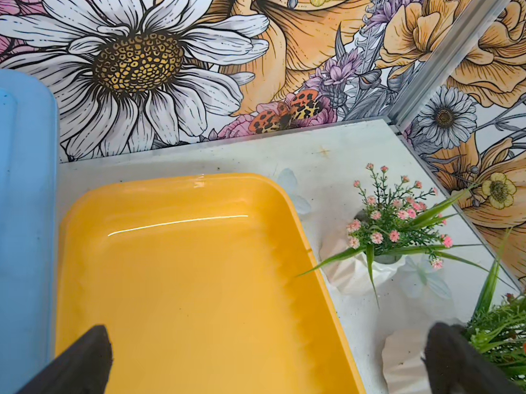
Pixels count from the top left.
Input: Hand placement for shoving the potted gypsophila at (392, 230) toward the gripper: right or left side of it, from the camera's view? Format: JSON
Output: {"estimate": "right"}
Input: To centre the potted gypsophila at (392, 230) by extending the frame, which side should I extend, right or left? Format: JSON
Output: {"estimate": "right"}
